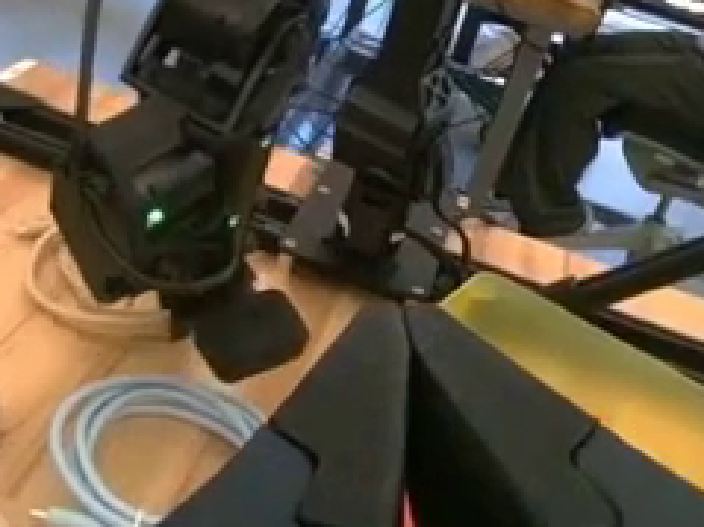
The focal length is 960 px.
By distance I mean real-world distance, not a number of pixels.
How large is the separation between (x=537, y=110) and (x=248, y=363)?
2.03 meters

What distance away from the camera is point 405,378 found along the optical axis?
0.285 ft

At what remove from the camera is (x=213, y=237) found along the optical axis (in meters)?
0.54

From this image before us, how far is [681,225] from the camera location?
2752 millimetres

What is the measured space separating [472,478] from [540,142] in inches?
98.42

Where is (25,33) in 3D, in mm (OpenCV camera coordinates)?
(-1173, -823, 3323)

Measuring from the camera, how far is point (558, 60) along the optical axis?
7.920ft

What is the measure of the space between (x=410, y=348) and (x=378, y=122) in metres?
0.64

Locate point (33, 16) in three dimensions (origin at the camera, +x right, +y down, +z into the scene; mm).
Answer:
(-1192, -926, 3467)

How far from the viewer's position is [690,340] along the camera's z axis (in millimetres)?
842

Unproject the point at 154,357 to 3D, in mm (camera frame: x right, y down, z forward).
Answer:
(-137, 64, 661)

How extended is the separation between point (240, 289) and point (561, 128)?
201.4cm

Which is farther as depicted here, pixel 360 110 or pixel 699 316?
pixel 699 316

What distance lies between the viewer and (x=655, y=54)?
7.835ft

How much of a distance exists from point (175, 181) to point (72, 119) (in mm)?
438

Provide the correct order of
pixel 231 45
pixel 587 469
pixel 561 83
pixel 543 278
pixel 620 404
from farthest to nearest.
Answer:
pixel 561 83
pixel 543 278
pixel 620 404
pixel 231 45
pixel 587 469

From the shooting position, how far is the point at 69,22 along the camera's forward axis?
11.613ft

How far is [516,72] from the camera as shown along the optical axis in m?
2.20

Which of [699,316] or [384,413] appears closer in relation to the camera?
[384,413]

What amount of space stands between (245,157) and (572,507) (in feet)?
1.54

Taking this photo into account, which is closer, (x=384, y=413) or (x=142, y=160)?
(x=384, y=413)

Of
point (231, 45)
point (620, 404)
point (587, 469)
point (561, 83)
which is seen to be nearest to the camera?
point (587, 469)

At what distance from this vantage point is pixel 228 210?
0.53m
